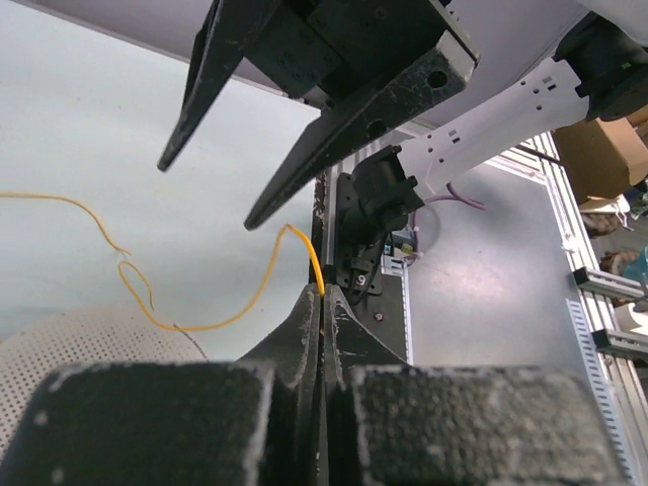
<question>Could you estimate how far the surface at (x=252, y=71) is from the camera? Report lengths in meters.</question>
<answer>0.710 m</answer>
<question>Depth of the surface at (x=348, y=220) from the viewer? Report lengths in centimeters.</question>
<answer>55.6 cm</answer>
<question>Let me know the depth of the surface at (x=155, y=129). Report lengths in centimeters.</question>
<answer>54.7 cm</answer>
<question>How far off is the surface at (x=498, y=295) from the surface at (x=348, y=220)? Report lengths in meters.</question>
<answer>0.291 m</answer>
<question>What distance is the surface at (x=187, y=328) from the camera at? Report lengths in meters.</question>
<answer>0.437 m</answer>
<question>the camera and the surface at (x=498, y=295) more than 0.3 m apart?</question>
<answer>yep</answer>
